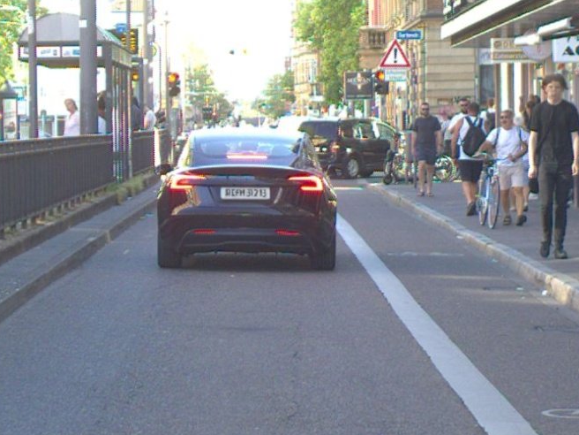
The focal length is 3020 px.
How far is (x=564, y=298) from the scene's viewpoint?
2937 centimetres

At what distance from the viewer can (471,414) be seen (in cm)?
1719

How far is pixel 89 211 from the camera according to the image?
126 ft

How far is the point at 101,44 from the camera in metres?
52.3

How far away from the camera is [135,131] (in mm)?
52271

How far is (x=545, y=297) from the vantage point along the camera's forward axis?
29.7 metres

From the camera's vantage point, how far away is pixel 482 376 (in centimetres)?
1995

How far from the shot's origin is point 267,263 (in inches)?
1182
